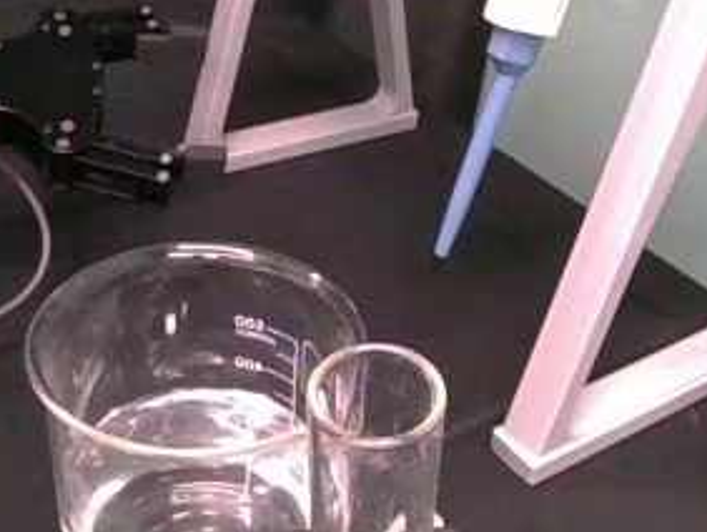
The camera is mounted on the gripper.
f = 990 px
Determine whether the spot at (623, 277) is positioned farther from the camera than the spot at (582, 121).
nope
Determine whether the spot at (389, 518) is positioned farther from the camera than the spot at (221, 427).
nope
Determine whether the spot at (324, 139) is positioned farther from the camera than the spot at (487, 530).
yep
What's the distance from my viewpoint to the spot at (540, 6)? (in cm)
35.4 centimetres
Give me the direct distance from the spot at (487, 530) to the spot at (540, 6). (in cm)
19.6 centimetres
distance the spot at (324, 139) and the spot at (582, 121)
(in cm)
44.1 centimetres
